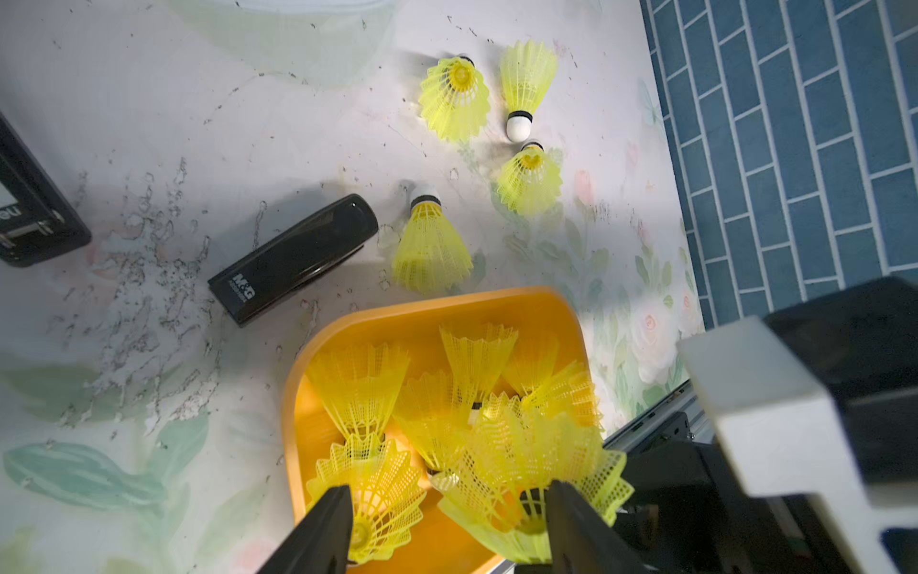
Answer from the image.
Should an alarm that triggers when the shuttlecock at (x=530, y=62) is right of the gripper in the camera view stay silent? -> No.
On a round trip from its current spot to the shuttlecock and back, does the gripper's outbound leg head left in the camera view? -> No.
